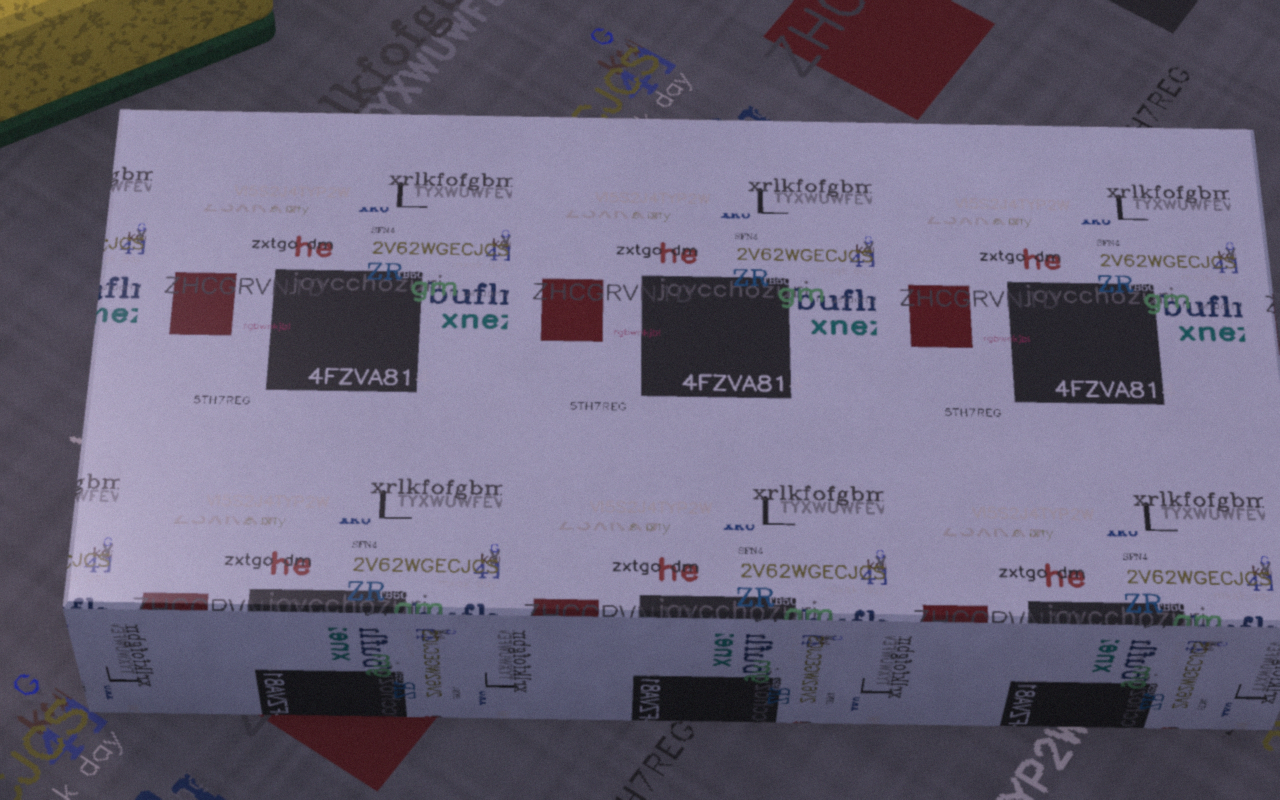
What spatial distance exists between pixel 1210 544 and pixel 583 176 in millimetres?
117

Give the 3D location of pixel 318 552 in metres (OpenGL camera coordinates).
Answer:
(-0.048, -0.023, -0.496)

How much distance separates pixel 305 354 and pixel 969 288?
0.106 meters

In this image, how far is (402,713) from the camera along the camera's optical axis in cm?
51.9

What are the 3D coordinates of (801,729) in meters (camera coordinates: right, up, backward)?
(0.025, -0.052, -0.521)

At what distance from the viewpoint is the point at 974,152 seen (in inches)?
21.23

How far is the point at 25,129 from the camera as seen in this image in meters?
0.577

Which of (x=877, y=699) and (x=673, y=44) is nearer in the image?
(x=877, y=699)

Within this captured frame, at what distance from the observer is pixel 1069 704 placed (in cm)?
51.5

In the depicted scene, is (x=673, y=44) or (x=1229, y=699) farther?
(x=673, y=44)

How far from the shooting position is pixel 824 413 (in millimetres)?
511

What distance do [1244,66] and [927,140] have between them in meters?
0.084

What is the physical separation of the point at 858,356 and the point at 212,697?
11.4cm

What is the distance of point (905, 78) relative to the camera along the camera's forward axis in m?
0.592

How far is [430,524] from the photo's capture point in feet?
1.637

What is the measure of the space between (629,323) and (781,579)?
0.169 feet

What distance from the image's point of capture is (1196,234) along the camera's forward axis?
0.531m

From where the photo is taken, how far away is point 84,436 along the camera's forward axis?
50.7cm

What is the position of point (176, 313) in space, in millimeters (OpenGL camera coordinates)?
(-73, 14, -519)

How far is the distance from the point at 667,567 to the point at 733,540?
0.036 feet
